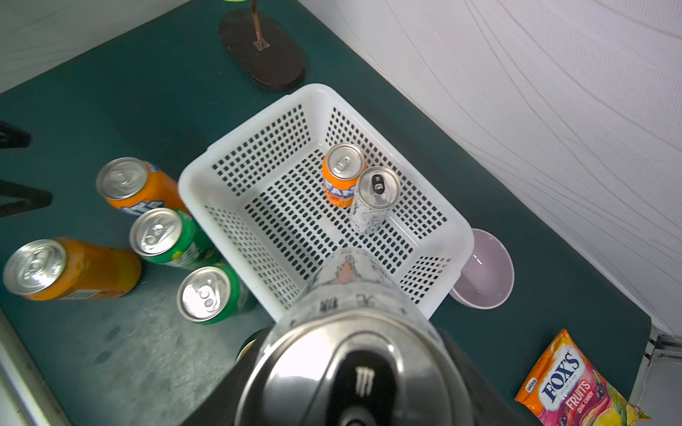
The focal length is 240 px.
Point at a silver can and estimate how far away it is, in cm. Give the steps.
Position in the image: (377, 187)
Endpoints: (354, 197), (394, 205)
Size in pixels = √((394 - 354)² + (205 - 197)²) = 41 px
Physical size ≈ 4.9 cm
Depth = focal length · physical size / size in pixels = 240 · 4.9 / 41 = 28.7 cm
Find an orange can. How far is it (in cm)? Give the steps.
Position in the image: (84, 276)
Endpoints: (71, 239), (72, 299)
Size in pixels = √((72 - 71)² + (299 - 239)²) = 60 px
Physical size ≈ 6.7 cm
Depth = focal length · physical size / size in pixels = 240 · 6.7 / 60 = 26.8 cm
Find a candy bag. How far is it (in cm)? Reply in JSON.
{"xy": [567, 394], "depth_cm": 36.7}
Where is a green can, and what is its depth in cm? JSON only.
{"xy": [167, 237], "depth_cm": 28.6}
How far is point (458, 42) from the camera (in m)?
0.407
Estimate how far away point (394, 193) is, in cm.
29.6
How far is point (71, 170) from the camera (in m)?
0.410
